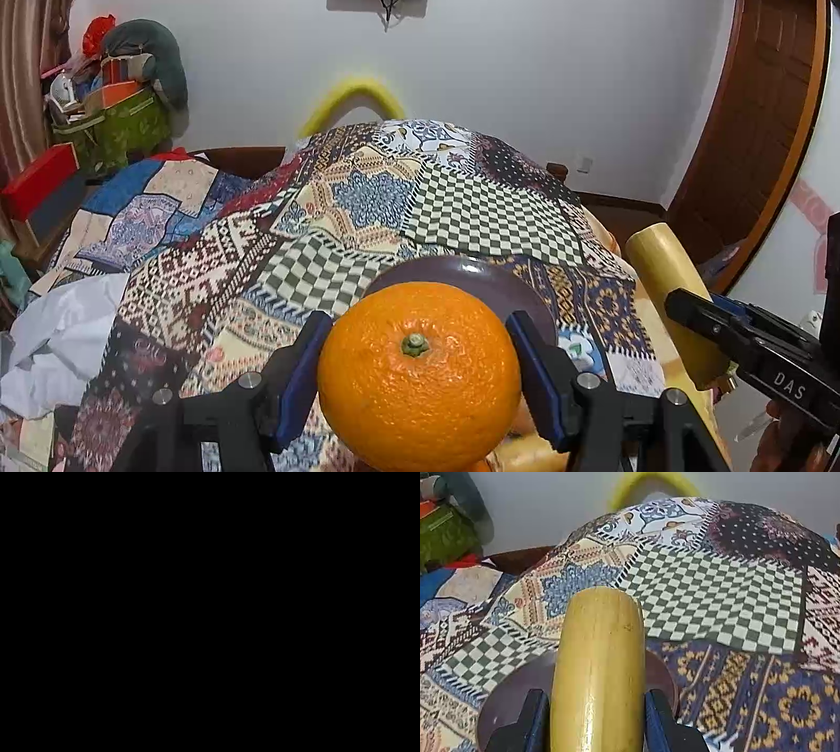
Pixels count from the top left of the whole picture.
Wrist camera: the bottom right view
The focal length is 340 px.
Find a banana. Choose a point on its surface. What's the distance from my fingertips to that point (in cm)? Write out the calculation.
Where the fingertips would meet: pixel (595, 710), depth ≈ 12.9 cm
Banana: pixel (597, 720), depth ≈ 9.8 cm
Forward = object depth - fingertip depth = 9.8 - 12.9 = -3.1 cm
Right of the fingertips ≈ 0.1 cm
Down from the fingertips ≈ -0.6 cm
Distance = √(forward² + right² + down²) = √((-3.1)² + 0.1² + (-0.6)²) = 3.2 cm
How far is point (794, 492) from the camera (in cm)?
115.5
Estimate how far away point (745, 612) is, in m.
0.368
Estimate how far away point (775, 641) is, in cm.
32.8
